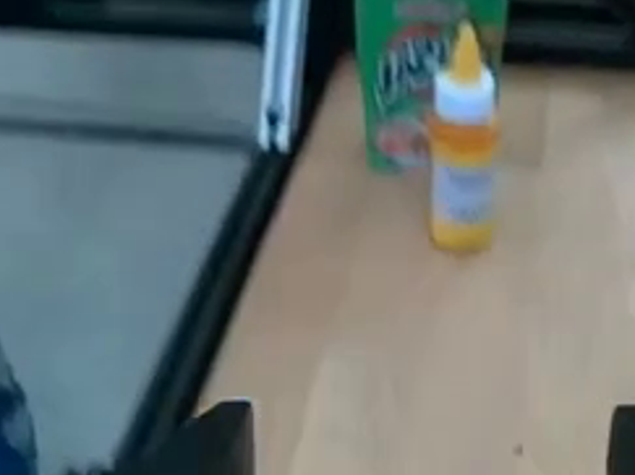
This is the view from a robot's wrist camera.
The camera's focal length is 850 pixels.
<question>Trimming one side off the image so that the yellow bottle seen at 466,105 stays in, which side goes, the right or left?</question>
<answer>left</answer>
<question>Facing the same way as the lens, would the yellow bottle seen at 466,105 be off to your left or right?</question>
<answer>right</answer>
